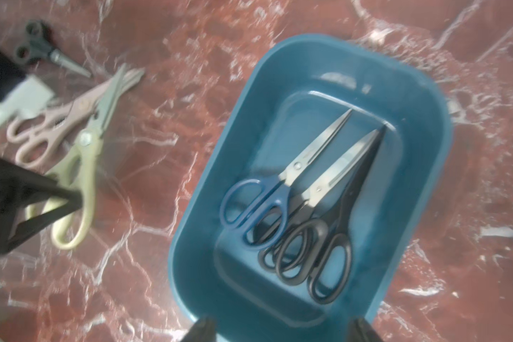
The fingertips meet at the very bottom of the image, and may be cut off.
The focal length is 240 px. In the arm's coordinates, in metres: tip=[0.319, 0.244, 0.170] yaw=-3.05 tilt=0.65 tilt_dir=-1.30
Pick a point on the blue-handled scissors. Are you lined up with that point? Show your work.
Blue-handled scissors: pixel (274, 185)
Going straight down, the gripper lands at: (299, 279)
Gap right in the image ≈ -0.024 m
Gap up in the image ≈ 0.081 m
Image right, in the arm's axes = (cos(yaw), sin(yaw)) = (cos(-3.05), sin(-3.05)) = (-0.996, -0.091)
Image up, in the arm's axes = (-sin(yaw), cos(yaw)) = (0.091, -0.996)
Move = gap right * image right + gap up * image up = -0.024 * (-0.996, -0.091) + 0.081 * (0.091, -0.996) = (0.031, -0.078) m
Target = tip + move = (0.319, 0.244) + (0.031, -0.078) = (0.350, 0.166) m
Distance to move = sqrt(0.031^2 + (-0.078)^2) = 0.084 m
Lined up (within 0.02 m)? 0.084 >= 0.02, so no
